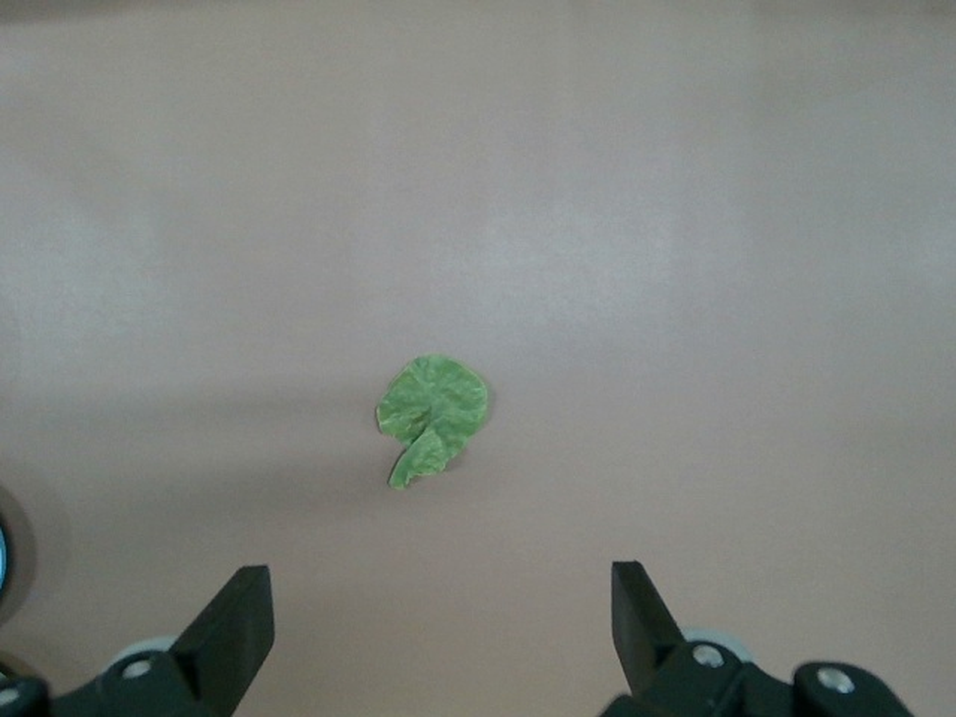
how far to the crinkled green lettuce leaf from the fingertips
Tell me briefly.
Approximately 44.4 cm.
